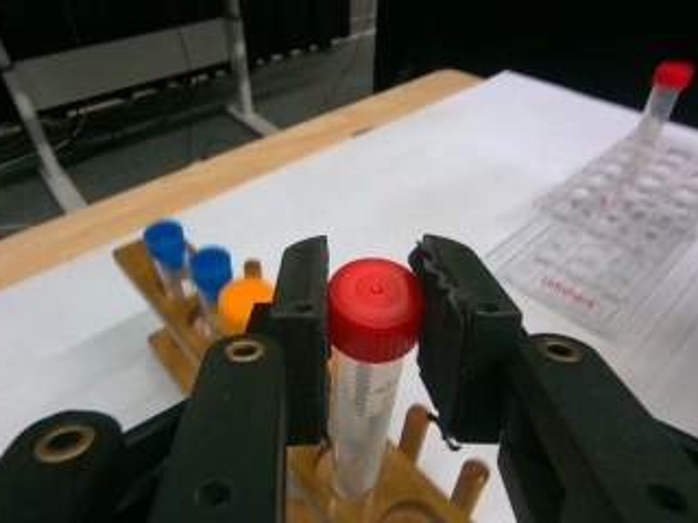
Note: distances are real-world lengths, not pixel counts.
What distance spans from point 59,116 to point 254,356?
2192 millimetres

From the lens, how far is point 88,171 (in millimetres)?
1619

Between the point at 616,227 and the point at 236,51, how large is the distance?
1.704m

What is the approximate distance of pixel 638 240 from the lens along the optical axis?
0.284 meters

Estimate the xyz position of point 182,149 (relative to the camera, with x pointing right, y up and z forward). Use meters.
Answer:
(-0.620, 0.417, 1.731)

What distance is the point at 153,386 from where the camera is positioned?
28.1 cm

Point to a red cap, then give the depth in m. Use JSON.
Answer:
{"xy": [374, 308], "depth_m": 0.083}

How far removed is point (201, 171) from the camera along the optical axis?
19.94 inches

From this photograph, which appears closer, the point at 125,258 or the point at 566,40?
the point at 125,258

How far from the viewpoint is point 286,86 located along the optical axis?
2.193m

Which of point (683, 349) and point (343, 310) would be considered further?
point (683, 349)

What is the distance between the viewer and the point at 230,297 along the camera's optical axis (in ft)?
0.534

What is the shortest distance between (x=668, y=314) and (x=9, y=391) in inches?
17.04

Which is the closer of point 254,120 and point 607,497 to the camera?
point 607,497

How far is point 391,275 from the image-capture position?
0.089 m

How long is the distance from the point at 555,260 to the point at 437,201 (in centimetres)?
13.2

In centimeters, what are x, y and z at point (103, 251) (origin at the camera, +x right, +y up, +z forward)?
(-19.8, 0.8, 37.2)

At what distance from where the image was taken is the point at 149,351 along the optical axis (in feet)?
0.985
